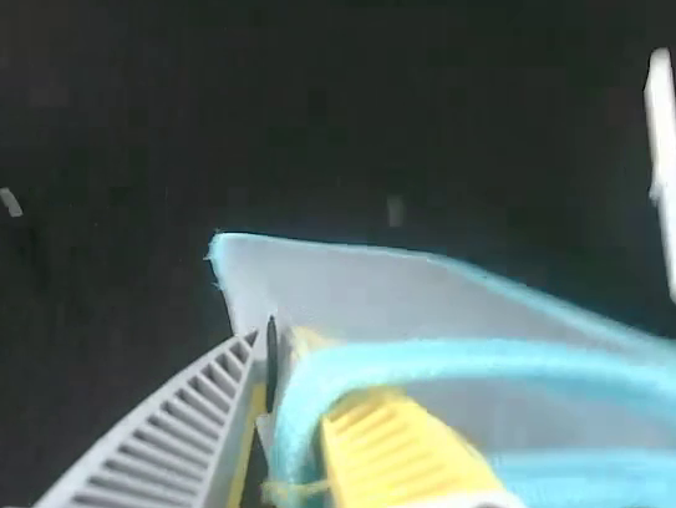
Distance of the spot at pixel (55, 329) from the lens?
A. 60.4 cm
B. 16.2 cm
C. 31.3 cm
C

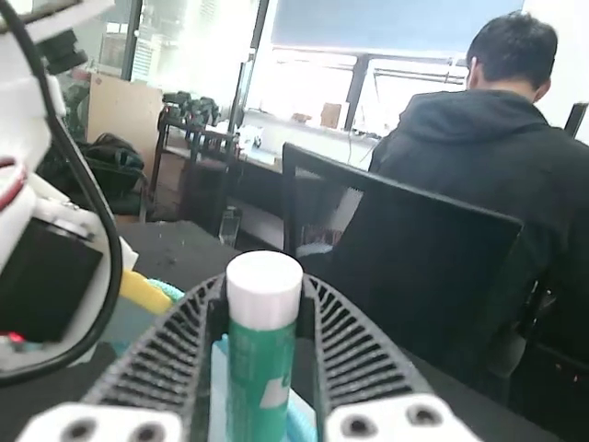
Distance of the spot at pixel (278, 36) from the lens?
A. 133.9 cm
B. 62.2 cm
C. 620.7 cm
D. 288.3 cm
D

